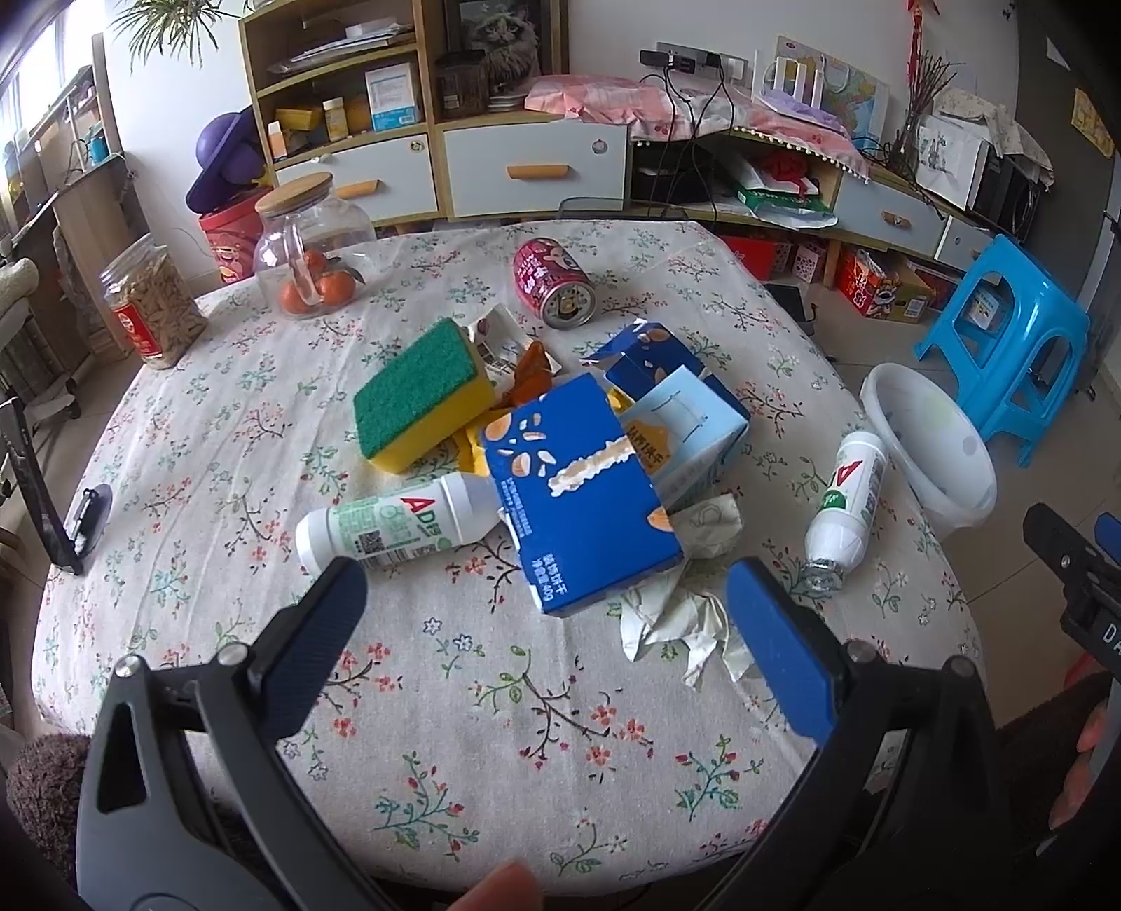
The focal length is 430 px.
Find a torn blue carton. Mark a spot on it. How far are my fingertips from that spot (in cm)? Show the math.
Where the fingertips would meet: at (543, 553), depth ~ 13.1 cm
Torn blue carton: at (586, 517), depth ~ 16.0 cm
Forward = object depth - fingertip depth = 16.0 - 13.1 = 2.9 cm
Right of the fingertips ~ 1.6 cm
Down from the fingertips ~ -0.6 cm
Total distance = sqrt(forward**2 + right**2 + down**2) = sqrt(2.9**2 + 1.6**2 + (-0.6)**2) = 3.4 cm
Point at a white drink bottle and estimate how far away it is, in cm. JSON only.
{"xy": [842, 523], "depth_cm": 18.2}
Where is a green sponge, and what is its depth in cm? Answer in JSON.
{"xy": [434, 387], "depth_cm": 23.0}
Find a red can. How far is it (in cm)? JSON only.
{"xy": [551, 282], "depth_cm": 31.5}
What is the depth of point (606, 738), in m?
0.157
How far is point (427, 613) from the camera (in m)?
0.200
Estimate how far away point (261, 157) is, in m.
0.660
